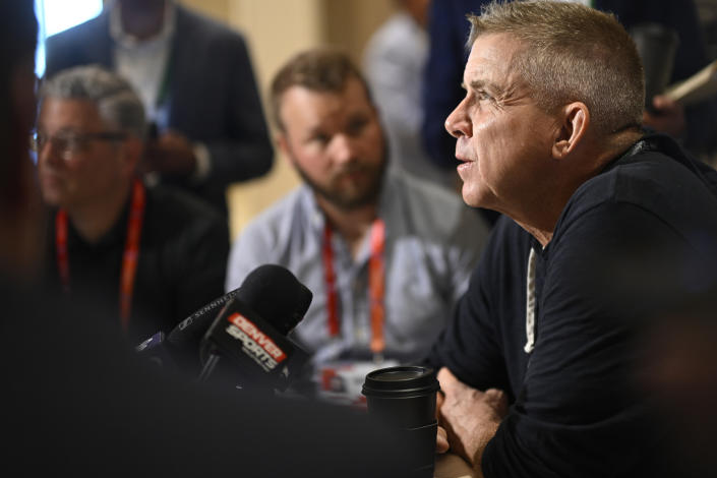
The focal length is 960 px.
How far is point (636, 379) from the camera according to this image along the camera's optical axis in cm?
126

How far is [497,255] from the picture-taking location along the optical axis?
1.76 meters

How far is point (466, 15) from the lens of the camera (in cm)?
207

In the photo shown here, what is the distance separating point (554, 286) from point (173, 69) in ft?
7.72

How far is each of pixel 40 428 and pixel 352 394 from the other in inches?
54.0

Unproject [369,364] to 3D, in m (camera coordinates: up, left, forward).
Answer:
(-0.32, -0.03, 2.43)

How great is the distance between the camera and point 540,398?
130 cm

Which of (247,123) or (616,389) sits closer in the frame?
(616,389)

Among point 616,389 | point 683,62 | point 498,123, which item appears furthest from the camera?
point 683,62

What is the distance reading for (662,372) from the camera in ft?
4.18

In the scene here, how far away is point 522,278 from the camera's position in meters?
1.67

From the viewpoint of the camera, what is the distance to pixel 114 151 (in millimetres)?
2827

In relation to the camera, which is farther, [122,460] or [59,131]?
[59,131]

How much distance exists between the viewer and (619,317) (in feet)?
4.16

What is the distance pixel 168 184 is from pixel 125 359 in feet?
8.18

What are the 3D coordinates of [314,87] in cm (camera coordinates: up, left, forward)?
(45, 13, 282)

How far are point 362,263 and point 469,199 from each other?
4.13 ft

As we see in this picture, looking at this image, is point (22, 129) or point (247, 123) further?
point (247, 123)

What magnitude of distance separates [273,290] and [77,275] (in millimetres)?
1527

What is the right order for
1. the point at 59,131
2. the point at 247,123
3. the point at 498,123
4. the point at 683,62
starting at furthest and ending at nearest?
the point at 247,123, the point at 59,131, the point at 683,62, the point at 498,123

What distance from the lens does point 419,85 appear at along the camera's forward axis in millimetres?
5044

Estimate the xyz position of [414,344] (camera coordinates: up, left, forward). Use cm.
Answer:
(-29, -15, 262)

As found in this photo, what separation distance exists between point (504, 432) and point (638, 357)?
0.22 meters
